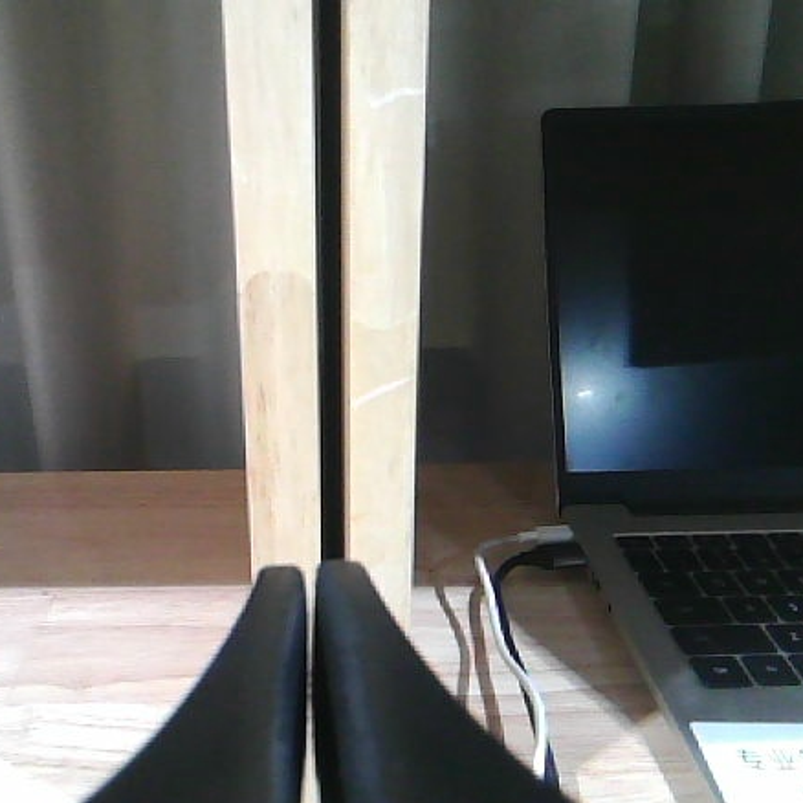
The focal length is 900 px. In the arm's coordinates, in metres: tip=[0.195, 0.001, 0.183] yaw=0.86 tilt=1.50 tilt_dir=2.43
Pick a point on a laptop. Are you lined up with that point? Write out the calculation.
Laptop: pixel (767, 367)
Spot straight below the gripper: below the image
Offset right in the image: about 0.236 m
Offset up in the image: about 0.325 m
Image right, in the arm's axes = (cos(yaw), sin(yaw)) = (cos(0.86), sin(0.86)) = (0.652, 0.758)
Image up, in the arm's axes = (-sin(yaw), cos(yaw)) = (-0.758, 0.652)
Move = offset right * image right + offset up * image up = 0.236 * (0.652, 0.758) + 0.325 * (-0.758, 0.652) = (-0.092, 0.391) m
New position = tip + move = (0.195, 0.001) + (-0.092, 0.391) = (0.103, 0.392) m
Distance to move = sqrt((-0.092)^2 + 0.391^2) = 0.402 m
Lined up (within 0.02 m)? 0.402 >= 0.02, so no
